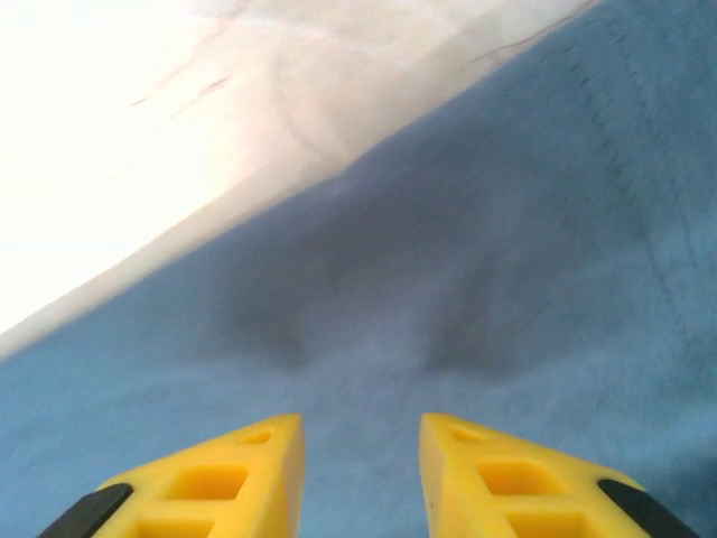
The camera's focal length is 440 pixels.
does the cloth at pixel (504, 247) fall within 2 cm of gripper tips nope
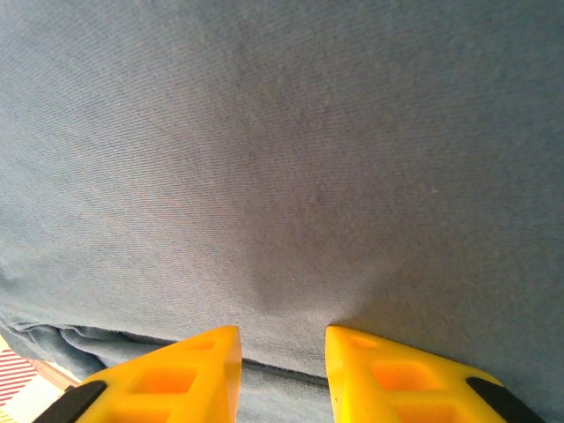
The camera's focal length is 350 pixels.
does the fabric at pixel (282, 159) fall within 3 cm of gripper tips nope
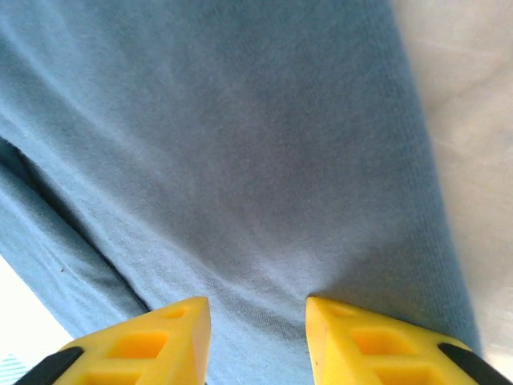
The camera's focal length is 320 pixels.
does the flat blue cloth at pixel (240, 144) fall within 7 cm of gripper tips yep
